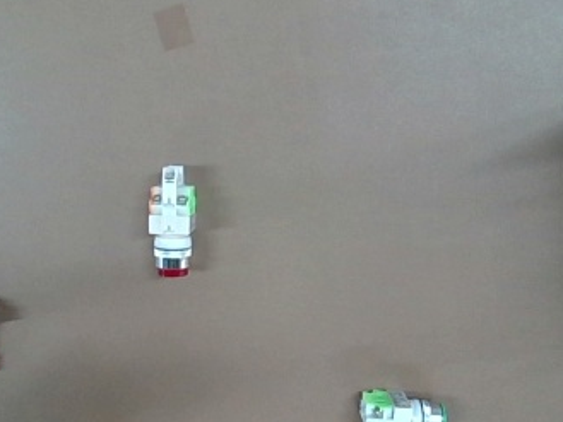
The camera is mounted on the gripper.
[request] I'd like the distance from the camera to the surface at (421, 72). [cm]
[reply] Approximately 50.4 centimetres.
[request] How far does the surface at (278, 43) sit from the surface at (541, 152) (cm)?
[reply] Approximately 21.6 centimetres.
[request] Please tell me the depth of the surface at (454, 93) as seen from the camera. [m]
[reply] Approximately 0.506 metres.
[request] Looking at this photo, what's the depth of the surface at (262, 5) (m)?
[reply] Approximately 0.498 metres.
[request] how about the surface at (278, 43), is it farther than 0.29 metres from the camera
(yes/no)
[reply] Yes.
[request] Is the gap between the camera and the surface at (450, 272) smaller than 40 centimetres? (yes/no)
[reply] No.
